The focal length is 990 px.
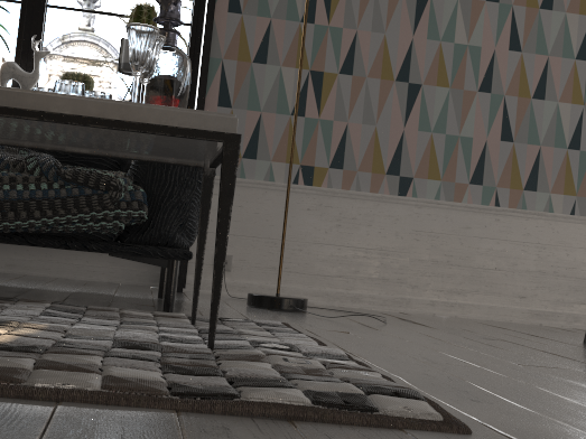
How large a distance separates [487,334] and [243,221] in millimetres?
1568

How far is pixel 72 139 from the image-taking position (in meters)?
2.42

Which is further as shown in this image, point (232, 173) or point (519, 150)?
point (519, 150)

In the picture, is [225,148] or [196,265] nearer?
[225,148]

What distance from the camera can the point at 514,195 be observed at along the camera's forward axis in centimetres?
524

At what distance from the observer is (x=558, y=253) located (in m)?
5.26

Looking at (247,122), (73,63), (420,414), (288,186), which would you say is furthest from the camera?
(73,63)

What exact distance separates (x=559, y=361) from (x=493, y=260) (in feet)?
7.57

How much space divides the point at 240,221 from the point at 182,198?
5.52 feet

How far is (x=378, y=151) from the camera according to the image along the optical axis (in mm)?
5133

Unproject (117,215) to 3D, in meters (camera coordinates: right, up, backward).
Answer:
(-0.57, 0.01, -3.19)

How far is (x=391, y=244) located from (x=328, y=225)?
1.13ft

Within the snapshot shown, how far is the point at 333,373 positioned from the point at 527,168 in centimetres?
371

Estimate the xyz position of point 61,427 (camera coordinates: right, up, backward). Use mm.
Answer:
(-269, -241, -1157)

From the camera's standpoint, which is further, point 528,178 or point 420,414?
point 528,178

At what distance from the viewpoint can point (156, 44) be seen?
7.93 feet

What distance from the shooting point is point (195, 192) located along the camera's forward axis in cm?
337

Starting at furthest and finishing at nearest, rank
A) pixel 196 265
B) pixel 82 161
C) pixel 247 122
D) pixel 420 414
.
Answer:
pixel 247 122 → pixel 82 161 → pixel 196 265 → pixel 420 414

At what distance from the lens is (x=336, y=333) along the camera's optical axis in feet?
10.3

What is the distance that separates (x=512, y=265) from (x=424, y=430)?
12.9ft

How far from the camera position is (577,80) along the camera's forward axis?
5308 millimetres

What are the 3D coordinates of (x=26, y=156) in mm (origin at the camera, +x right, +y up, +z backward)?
(-901, 214, -3347)

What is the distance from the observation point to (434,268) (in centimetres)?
516
